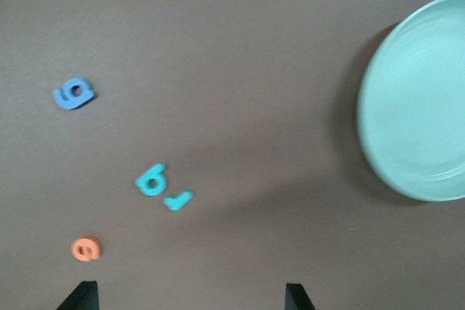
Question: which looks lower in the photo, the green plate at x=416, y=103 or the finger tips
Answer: the finger tips

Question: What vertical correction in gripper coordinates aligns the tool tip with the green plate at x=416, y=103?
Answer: up by 11.4 centimetres

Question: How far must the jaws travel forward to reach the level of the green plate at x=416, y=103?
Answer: 17.4 centimetres

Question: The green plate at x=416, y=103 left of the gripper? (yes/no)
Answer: no

